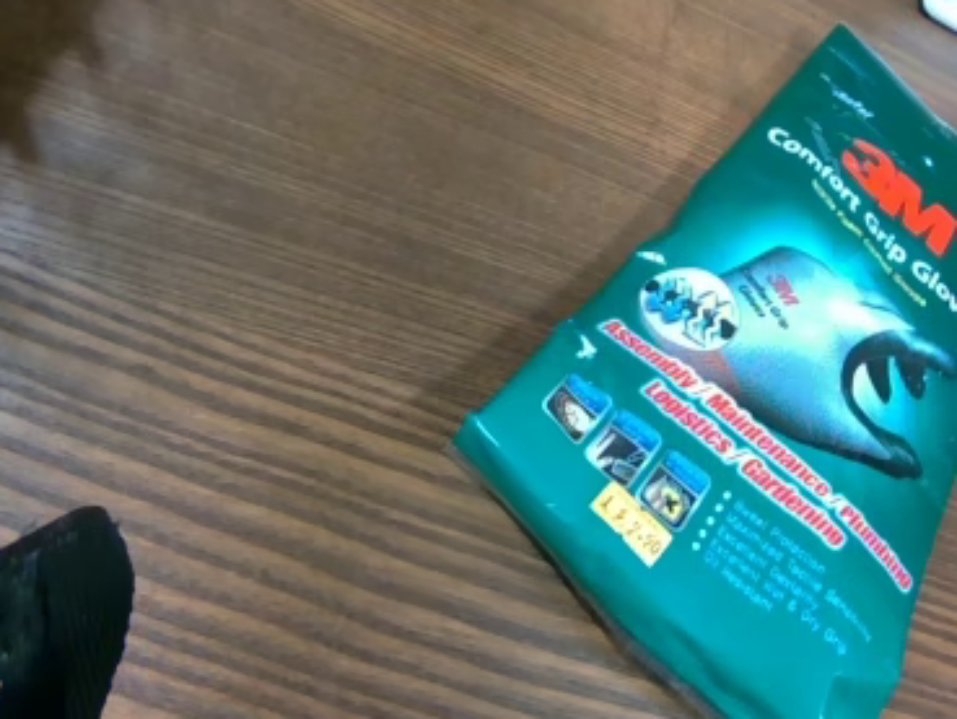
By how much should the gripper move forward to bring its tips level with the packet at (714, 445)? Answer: approx. 11.7 cm
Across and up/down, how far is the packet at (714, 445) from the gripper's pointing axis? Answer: right by 4.2 cm, down by 7.9 cm
